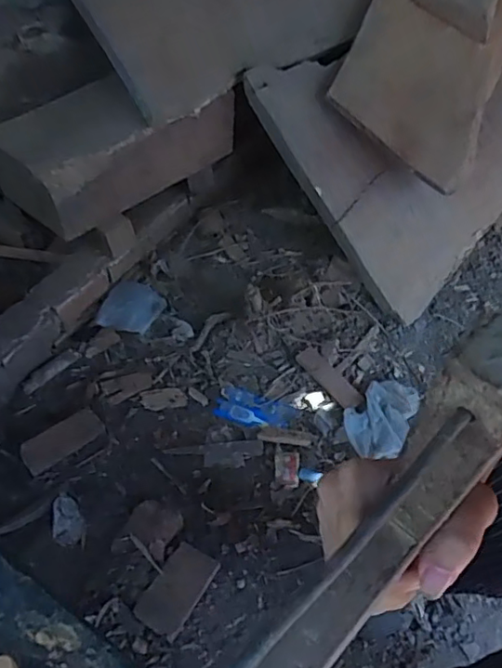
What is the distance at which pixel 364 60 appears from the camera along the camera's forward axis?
1511 mm

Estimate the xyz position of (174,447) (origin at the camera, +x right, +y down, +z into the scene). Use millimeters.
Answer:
(-174, 261, 1316)

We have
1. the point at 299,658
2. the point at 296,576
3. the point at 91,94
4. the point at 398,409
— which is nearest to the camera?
the point at 299,658

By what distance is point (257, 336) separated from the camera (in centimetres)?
149.1

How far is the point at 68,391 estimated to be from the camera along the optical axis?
1.409m

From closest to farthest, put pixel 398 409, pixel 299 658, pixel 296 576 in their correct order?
pixel 299 658 < pixel 296 576 < pixel 398 409

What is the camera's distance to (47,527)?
48.19 inches

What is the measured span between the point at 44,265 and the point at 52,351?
309 millimetres

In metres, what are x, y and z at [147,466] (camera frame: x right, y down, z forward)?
(-0.231, 0.299, 1.287)

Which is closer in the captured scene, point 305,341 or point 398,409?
point 398,409

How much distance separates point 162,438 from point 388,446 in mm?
517

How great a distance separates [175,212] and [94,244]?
272 mm

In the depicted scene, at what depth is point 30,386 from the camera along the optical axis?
141.1 centimetres

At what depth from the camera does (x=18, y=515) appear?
1.232m

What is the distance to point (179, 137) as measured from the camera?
1470 mm

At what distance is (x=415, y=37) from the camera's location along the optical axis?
5.243ft

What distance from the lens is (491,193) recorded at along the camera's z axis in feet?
5.574

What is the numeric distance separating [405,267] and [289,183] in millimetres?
523

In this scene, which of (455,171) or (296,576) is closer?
(296,576)

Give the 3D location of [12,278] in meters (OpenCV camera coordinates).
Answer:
(-0.653, -0.149, 1.642)

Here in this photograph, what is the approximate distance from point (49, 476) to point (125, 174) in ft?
2.363

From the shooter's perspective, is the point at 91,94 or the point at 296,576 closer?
the point at 296,576

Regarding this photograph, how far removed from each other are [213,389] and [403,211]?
0.699 meters
